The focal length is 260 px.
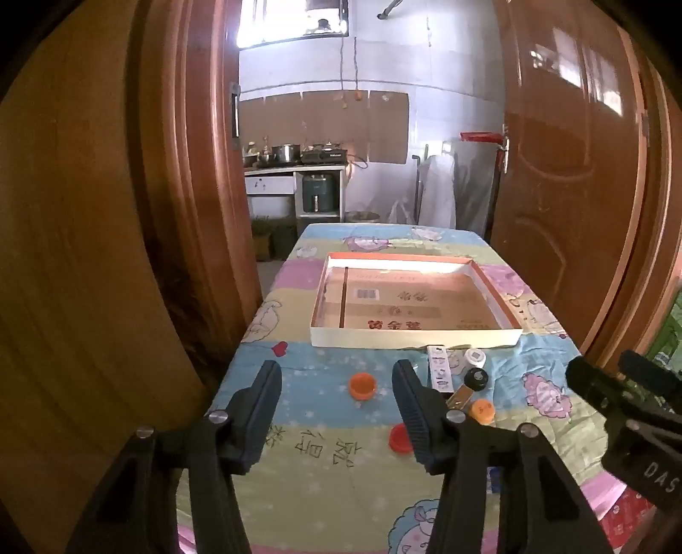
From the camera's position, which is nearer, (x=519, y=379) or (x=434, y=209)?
(x=519, y=379)

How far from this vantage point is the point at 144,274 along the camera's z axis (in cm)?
17.9

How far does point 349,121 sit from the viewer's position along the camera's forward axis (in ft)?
5.996

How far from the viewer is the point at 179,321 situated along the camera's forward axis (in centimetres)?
24.1

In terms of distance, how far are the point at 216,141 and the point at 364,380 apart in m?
0.325

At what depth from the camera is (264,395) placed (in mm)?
88

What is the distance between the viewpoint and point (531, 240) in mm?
789

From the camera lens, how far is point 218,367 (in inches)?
11.79

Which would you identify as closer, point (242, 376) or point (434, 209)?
point (242, 376)

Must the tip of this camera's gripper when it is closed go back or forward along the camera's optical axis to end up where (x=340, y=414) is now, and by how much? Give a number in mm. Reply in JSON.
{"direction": "forward", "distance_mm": 121}

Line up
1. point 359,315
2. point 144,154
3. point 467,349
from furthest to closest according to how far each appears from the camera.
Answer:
1. point 359,315
2. point 467,349
3. point 144,154

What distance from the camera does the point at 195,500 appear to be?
0.133ft

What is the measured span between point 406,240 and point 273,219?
1.644 meters

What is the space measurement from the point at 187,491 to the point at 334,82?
2.472 m

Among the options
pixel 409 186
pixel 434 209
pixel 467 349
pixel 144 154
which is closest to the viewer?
pixel 144 154

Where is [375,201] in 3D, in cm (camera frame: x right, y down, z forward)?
(32.1, -83.2, 215.2)

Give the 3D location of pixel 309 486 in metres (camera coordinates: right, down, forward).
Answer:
(-0.025, 0.164, 0.184)

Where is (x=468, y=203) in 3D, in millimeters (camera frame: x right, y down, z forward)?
(897, -651, 1566)

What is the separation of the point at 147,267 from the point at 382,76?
7.732ft

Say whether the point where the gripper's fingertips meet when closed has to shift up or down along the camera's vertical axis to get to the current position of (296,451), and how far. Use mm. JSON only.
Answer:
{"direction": "down", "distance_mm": 109}

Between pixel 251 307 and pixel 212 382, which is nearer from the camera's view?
pixel 212 382

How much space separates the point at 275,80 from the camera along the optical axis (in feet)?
5.369

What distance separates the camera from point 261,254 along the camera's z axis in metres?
2.008

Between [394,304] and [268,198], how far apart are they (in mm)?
1902

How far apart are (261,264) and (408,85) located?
6.463 feet

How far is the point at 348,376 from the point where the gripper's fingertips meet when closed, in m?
0.173

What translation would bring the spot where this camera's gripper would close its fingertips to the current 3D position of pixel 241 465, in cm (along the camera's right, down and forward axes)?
(-2.7, 1.3, -7.1)
